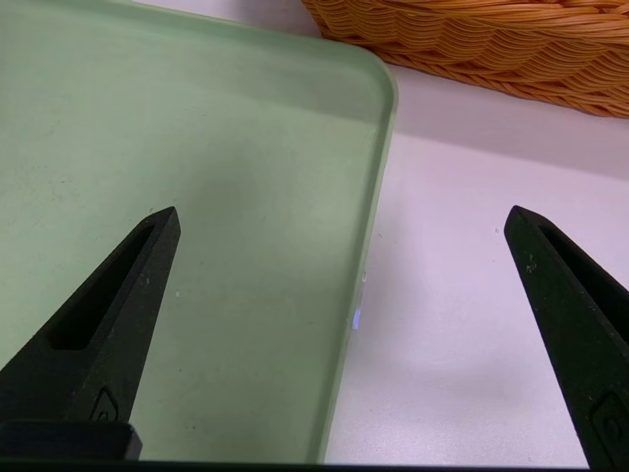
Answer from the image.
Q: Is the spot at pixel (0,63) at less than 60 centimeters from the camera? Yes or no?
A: yes
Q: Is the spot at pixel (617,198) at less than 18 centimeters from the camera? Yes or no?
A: no
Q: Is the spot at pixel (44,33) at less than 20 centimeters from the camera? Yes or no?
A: no
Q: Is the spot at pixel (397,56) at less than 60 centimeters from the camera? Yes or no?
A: yes
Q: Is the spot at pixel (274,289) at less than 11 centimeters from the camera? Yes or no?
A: no
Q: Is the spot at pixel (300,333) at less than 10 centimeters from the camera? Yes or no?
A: no
